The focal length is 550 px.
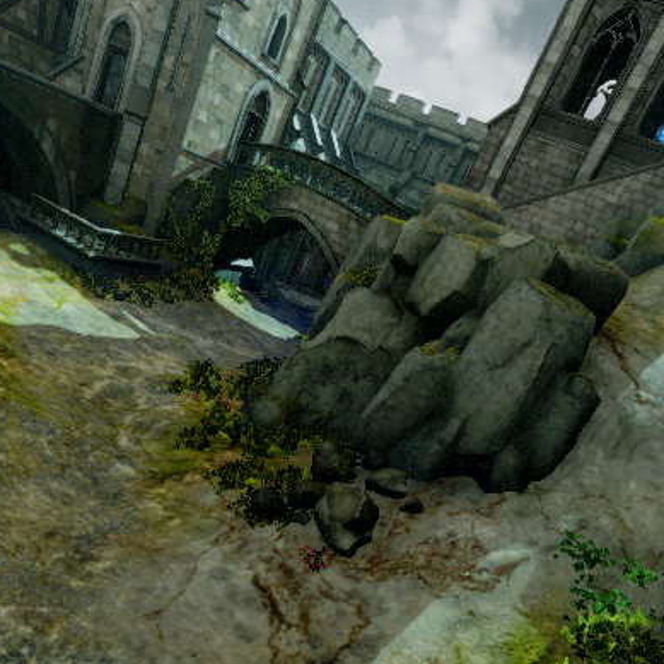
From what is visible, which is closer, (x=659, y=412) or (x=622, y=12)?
(x=659, y=412)

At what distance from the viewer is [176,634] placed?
7148 mm

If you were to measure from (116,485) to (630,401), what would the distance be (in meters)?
10.3

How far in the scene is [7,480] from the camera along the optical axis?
8.96 metres

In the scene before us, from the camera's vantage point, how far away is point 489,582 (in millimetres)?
8142

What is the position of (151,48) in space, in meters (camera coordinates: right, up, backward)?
(-7.64, 11.66, -24.21)

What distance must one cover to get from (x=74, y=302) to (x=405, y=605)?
1530cm

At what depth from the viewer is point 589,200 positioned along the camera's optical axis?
21.9 metres

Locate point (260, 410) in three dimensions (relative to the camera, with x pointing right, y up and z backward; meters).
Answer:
(-1.90, -2.12, -14.11)

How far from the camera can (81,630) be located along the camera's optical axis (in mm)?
6909

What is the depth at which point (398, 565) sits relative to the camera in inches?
334

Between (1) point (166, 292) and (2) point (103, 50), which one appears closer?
(1) point (166, 292)

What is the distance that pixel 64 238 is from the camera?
21.1 m

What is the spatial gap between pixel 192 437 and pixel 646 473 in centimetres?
947

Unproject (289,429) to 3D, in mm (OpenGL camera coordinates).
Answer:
(-1088, -2505, -13501)

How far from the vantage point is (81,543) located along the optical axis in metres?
8.49

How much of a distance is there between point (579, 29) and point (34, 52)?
24843 mm

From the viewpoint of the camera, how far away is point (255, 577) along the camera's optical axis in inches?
325

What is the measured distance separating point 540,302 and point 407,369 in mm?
2799

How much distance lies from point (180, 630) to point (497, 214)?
47.1 ft

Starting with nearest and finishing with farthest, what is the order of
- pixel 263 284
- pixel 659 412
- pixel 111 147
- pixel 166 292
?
pixel 659 412, pixel 166 292, pixel 111 147, pixel 263 284

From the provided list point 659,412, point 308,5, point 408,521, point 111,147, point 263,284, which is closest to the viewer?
point 408,521

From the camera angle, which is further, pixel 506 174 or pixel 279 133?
pixel 279 133
